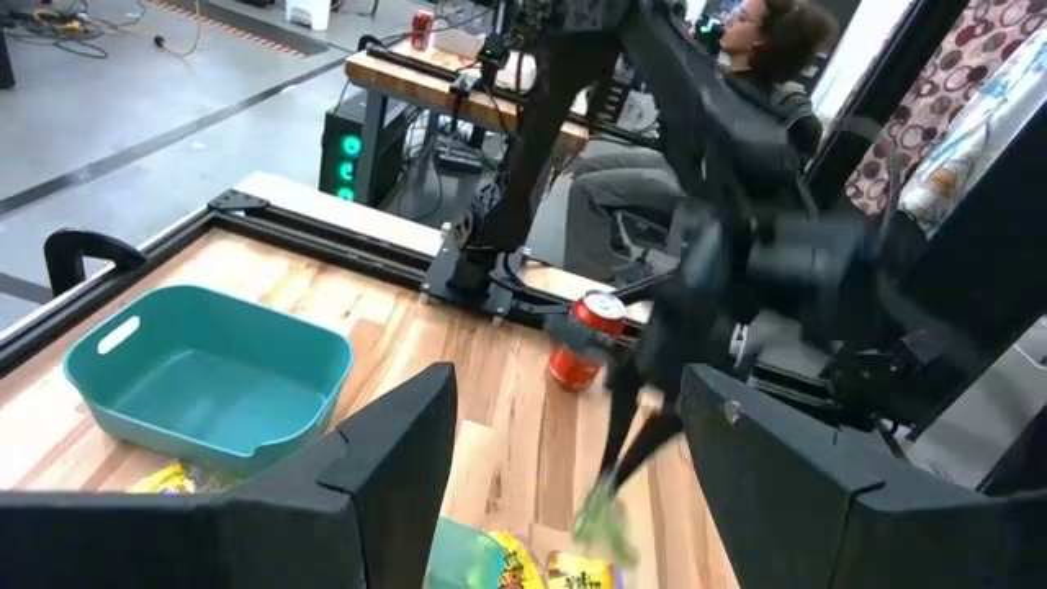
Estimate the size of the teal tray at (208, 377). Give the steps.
True size: about 21.6 cm
Edges: (84, 337), (328, 418)
Apparent size = sqrt((328 - 84)^2 + (418 - 337)^2) = 257 px
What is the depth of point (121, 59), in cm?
322.2
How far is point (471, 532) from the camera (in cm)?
41.5
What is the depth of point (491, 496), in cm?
52.1
